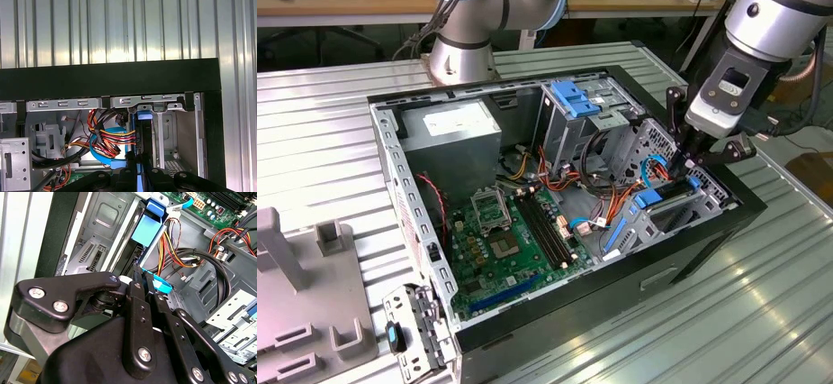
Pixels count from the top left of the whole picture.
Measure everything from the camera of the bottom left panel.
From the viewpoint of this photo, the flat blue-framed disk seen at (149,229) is 157 mm away.
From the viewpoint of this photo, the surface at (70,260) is 218 mm away.
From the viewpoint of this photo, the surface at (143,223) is 154 mm away.
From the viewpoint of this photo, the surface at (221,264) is 244 mm away.
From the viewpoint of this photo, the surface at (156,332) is 92 mm away.
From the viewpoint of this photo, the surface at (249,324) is 211 mm away.
